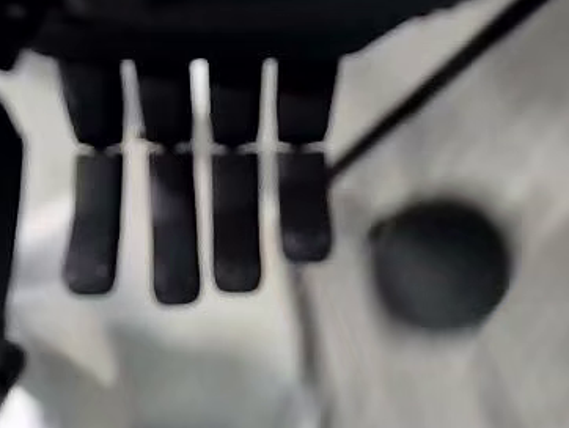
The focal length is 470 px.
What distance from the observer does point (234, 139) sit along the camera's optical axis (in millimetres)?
124

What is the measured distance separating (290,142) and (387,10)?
0.171 feet

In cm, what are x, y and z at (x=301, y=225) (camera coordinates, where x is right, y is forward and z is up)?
(0.4, 12.0, -0.3)

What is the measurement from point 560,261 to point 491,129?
23.4cm

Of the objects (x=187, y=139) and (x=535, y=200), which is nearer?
(x=187, y=139)

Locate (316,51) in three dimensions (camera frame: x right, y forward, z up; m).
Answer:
(0.006, 0.085, 0.029)

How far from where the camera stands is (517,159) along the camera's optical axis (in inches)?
28.21

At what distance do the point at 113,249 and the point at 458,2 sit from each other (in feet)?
0.330

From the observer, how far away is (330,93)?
11.4 centimetres

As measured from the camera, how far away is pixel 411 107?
850 millimetres

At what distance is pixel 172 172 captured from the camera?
0.127 m

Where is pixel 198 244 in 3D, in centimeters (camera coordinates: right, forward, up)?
(-2.4, 12.8, -0.8)

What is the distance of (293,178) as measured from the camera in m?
0.124

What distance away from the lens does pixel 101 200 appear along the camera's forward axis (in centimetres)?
12.7

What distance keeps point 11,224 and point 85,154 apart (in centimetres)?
7.3

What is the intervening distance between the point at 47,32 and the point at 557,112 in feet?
2.472

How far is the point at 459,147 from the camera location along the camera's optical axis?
806 mm

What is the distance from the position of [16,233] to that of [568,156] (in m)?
0.719

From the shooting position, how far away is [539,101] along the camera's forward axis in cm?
72.1

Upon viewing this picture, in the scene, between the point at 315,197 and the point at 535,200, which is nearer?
the point at 315,197
